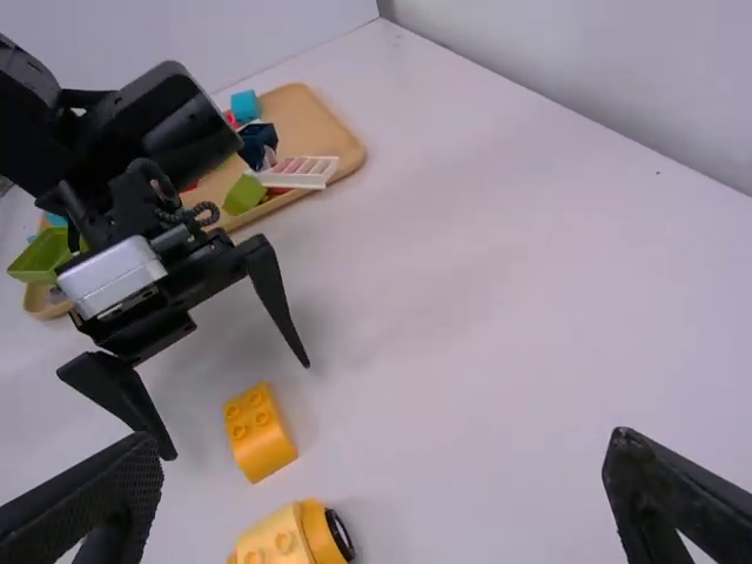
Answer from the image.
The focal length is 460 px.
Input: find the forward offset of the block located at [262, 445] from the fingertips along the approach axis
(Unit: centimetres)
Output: 13.5 cm
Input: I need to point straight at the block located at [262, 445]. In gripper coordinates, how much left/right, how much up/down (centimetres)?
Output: left: 7.0 cm, then down: 13.2 cm
